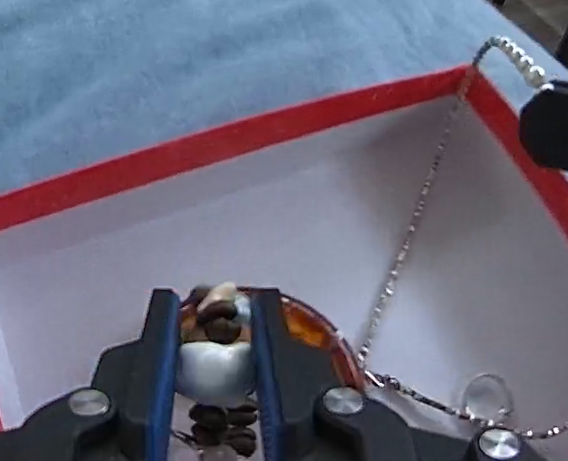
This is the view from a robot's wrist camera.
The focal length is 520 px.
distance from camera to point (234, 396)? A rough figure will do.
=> 11 centimeters
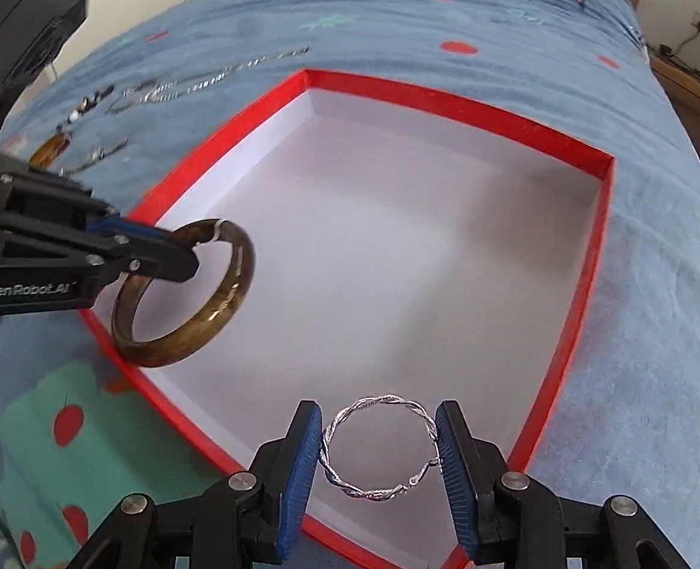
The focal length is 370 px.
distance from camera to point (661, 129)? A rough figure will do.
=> 28 centimeters
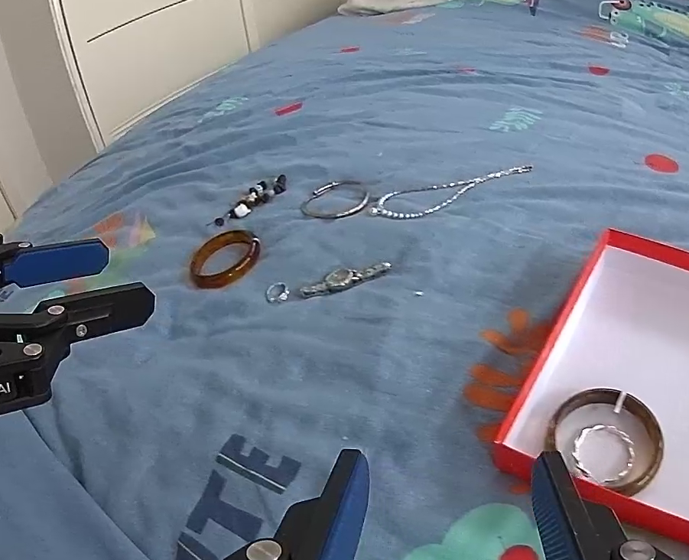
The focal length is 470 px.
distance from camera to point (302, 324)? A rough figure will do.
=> 37 centimeters
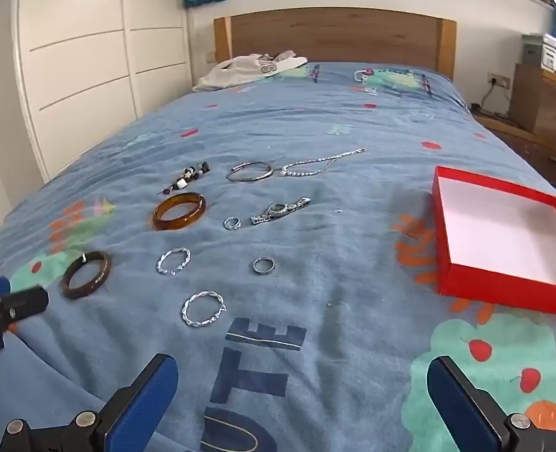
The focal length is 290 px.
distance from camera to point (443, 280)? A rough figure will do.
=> 22 centimeters
